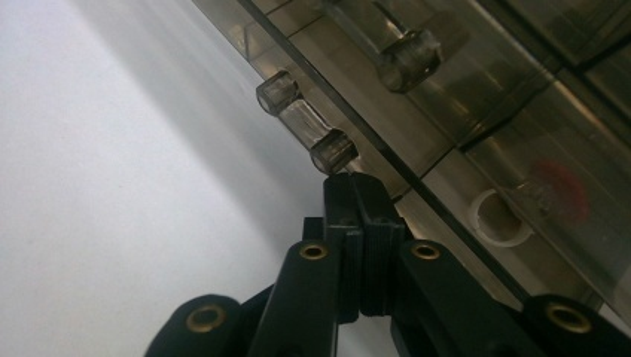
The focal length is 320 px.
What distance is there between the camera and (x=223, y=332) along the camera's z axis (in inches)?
1.96

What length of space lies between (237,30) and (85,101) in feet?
0.189

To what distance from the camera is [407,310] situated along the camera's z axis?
0.063 metres

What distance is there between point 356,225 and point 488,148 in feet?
0.117

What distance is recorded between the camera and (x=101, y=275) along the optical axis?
3.75 inches

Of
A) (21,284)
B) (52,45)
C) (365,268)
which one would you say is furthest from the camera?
(52,45)

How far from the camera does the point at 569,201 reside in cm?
6.8

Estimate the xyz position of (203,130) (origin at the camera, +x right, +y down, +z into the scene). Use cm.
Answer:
(-3.9, -1.7, 11.3)

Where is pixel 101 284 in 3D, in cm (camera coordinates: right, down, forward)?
(-6.3, 3.1, 9.5)

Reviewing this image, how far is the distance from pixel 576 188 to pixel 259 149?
3.47 inches

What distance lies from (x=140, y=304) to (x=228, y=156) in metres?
0.052

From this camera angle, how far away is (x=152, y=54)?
0.119 meters

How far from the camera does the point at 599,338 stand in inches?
1.88

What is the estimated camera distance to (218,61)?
0.122 meters

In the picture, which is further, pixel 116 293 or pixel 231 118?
pixel 231 118

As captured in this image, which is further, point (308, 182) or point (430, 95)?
point (308, 182)

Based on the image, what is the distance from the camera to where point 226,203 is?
0.107 m
